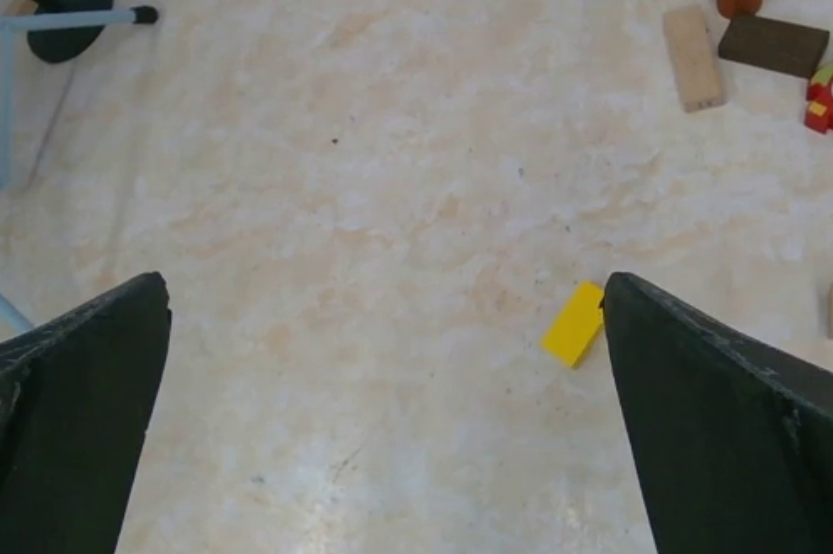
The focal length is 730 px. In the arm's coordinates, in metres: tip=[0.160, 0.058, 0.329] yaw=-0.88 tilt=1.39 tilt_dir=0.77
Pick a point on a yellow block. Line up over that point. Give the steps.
Yellow block: pixel (575, 329)
Going straight down, the gripper lands at: (621, 473)
Offset right in the image ≈ -0.015 m
Offset up in the image ≈ 0.082 m
Image right, in the arm's axes = (cos(yaw), sin(yaw)) = (cos(-0.88), sin(-0.88)) = (0.637, -0.771)
Image up, in the arm's axes = (-sin(yaw), cos(yaw)) = (0.771, 0.637)
Move = offset right × image right + offset up × image up = -0.015 × (0.637, -0.771) + 0.082 × (0.771, 0.637) = (0.054, 0.064) m
New position = tip + move = (0.160, 0.058) + (0.054, 0.064) = (0.214, 0.122) m
Distance to move = √(0.054² + 0.064²) = 0.084 m
Lined up before moving (within 0.02 m)? 0.084 ≥ 0.02, so no
